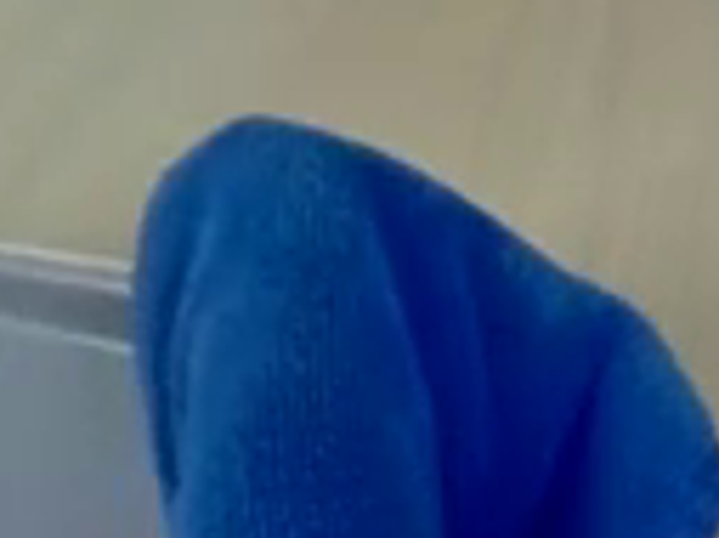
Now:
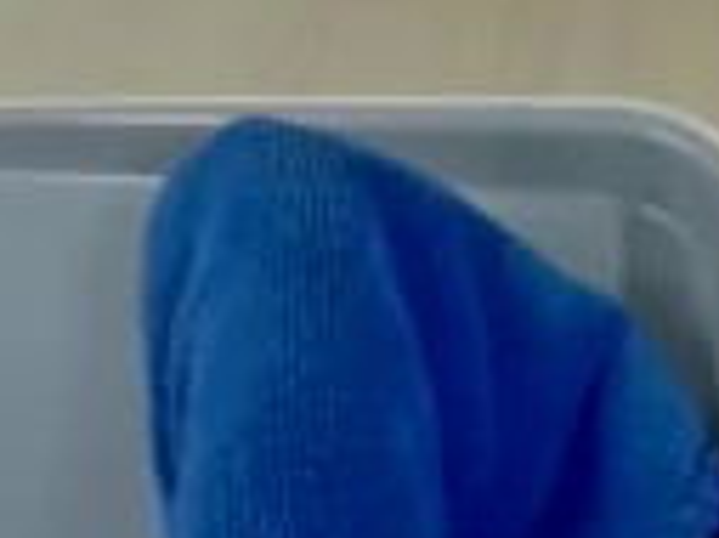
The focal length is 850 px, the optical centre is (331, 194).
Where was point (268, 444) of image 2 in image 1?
on the gripper
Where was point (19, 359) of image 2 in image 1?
out of view
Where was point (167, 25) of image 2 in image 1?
[121, 117]
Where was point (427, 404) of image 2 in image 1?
on the gripper
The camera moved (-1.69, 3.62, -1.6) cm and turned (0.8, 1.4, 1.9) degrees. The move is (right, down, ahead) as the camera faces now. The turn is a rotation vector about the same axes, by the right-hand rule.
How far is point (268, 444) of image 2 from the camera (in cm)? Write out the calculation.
Same point in image 1: it moves with the camera, so can't triangulate
Estimated depth ≈ 9.7 cm
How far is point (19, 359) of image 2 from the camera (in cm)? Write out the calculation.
Same point in image 1: out of view, so can't triangulate
Estimated depth ≈ 16.8 cm
